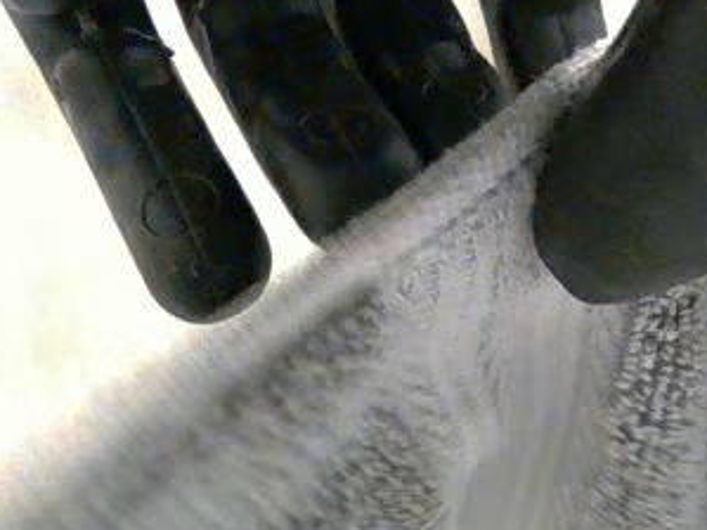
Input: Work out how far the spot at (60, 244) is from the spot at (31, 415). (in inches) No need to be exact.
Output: About 4 in.
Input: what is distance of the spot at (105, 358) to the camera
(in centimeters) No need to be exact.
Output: About 56 cm.
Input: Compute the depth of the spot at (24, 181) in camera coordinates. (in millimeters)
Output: About 551 mm.
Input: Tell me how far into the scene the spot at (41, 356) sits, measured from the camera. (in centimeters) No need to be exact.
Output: About 55 cm.
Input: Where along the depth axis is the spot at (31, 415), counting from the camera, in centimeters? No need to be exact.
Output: About 55 cm.
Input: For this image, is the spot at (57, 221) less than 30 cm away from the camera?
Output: Nope.
